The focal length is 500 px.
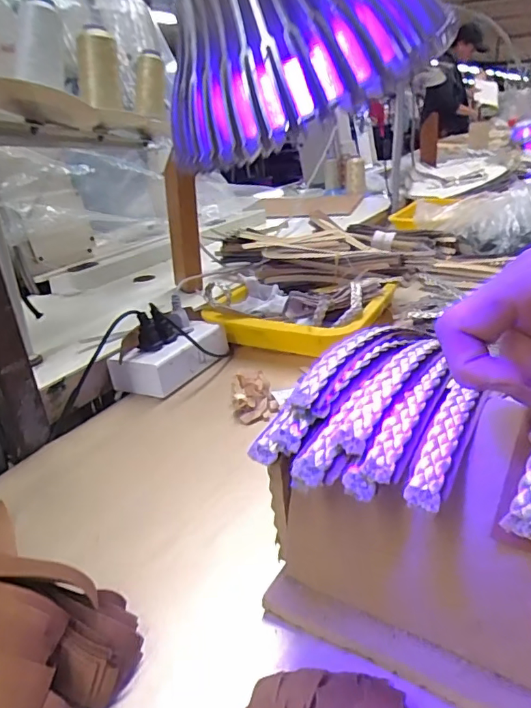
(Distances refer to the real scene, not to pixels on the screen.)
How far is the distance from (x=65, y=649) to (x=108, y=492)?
14.8 cm

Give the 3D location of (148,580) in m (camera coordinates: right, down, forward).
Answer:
(-0.070, 0.136, 0.299)

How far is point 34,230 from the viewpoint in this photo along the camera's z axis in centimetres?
70.4

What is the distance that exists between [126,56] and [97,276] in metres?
0.416

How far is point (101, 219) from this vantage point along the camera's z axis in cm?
78.9

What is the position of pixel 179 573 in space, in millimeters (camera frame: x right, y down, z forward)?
(-52, 134, 306)

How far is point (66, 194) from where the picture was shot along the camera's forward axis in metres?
0.764

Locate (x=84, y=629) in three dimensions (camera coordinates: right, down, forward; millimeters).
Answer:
(-88, 134, 243)

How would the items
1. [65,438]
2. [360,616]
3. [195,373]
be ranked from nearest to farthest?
[360,616] → [65,438] → [195,373]

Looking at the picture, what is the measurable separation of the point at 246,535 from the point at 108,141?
555 mm

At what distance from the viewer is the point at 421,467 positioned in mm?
212

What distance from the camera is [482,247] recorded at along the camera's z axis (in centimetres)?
80.2

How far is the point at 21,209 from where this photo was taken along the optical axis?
0.696 metres

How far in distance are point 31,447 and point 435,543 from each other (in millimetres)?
338

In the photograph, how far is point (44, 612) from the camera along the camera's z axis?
0.234m

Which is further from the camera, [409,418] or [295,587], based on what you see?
[295,587]

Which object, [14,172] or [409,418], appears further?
[14,172]

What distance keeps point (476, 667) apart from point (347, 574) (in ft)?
0.223

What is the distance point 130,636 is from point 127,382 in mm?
285

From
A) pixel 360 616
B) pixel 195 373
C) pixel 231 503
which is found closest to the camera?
pixel 360 616

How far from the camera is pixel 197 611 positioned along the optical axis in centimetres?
28.0

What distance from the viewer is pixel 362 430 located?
8.82 inches

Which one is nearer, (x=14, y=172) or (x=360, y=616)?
(x=360, y=616)
